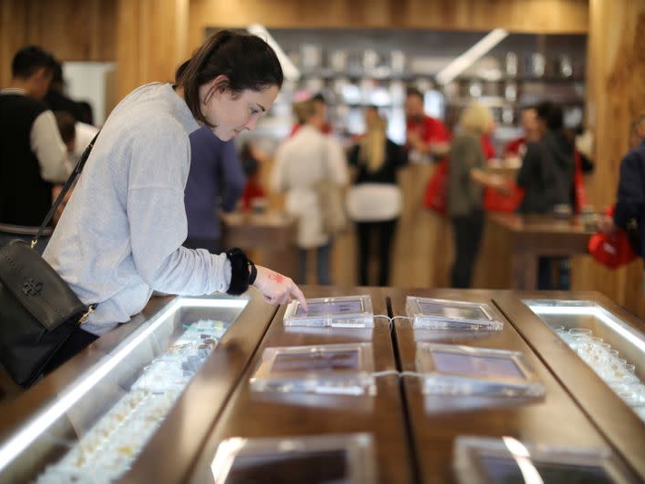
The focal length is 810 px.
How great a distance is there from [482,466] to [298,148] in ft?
16.6

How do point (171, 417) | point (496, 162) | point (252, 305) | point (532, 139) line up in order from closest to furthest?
point (171, 417) → point (252, 305) → point (532, 139) → point (496, 162)

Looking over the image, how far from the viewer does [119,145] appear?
75.5 inches

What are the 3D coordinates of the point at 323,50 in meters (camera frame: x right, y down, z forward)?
(0.01, -2.32, 9.77)

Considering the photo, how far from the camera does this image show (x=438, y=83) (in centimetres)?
994

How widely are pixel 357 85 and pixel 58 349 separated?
817 cm

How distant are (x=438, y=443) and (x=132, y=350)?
2.92 ft

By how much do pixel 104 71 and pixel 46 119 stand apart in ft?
12.9

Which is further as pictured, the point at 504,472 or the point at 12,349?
the point at 12,349

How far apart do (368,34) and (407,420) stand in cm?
911

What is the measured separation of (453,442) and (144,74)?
5.60 meters

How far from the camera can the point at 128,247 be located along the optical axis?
2007 millimetres

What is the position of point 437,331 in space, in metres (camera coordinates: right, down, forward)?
(0.31, 0.24, 2.14)

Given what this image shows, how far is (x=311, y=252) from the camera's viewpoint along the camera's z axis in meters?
7.35

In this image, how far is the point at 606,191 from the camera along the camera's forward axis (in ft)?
20.7

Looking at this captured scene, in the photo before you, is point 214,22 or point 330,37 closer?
point 214,22

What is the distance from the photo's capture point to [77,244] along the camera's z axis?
6.60 feet

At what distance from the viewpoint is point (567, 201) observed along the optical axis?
20.0ft

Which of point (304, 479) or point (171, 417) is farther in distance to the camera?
point (171, 417)

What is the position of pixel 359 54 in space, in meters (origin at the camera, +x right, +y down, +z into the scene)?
(0.45, -2.28, 9.83)

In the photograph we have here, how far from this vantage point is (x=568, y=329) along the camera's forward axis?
2336 millimetres

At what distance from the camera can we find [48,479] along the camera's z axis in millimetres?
1256

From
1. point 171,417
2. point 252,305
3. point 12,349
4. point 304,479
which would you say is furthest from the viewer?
point 252,305
